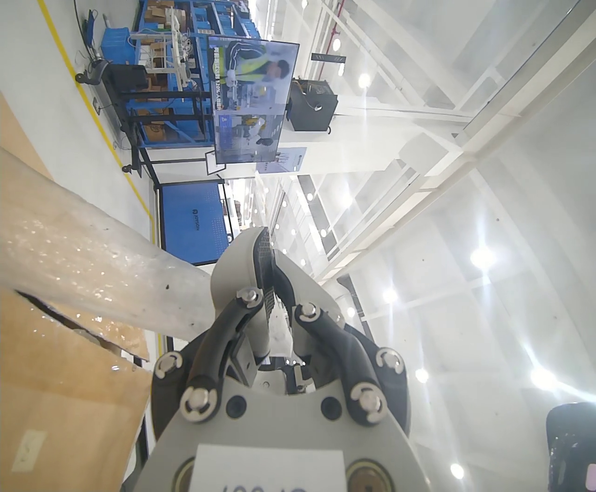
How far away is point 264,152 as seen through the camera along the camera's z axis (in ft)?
10.080

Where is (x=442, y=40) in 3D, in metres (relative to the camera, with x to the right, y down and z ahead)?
(4.721, -6.279, 6.065)

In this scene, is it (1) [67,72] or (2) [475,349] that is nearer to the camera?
(1) [67,72]

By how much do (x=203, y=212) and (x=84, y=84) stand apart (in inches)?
85.04

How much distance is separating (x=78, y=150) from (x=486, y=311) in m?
9.696

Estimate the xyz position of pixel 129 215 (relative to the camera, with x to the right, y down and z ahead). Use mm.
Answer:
(-1766, -390, 2475)

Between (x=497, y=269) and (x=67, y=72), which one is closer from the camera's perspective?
(x=67, y=72)

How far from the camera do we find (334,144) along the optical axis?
4049 mm

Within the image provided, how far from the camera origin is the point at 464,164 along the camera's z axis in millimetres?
5259

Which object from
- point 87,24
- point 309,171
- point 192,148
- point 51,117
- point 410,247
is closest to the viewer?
point 51,117

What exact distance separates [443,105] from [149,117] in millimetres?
8407

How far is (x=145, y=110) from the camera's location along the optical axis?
2.544m

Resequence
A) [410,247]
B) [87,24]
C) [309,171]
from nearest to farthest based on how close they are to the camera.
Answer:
[87,24] < [309,171] < [410,247]

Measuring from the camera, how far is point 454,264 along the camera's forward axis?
709.0cm

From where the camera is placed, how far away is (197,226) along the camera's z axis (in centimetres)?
356.3

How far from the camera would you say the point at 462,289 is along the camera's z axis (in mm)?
6970

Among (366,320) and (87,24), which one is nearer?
(87,24)

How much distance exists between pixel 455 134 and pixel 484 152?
1.043 m

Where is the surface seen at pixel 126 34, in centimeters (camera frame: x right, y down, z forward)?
(-174.9, -238.1, 221.8)

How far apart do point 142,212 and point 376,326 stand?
31.514 ft

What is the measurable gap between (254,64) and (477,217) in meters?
7.488

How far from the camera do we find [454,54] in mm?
5888

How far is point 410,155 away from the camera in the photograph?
16.052 ft
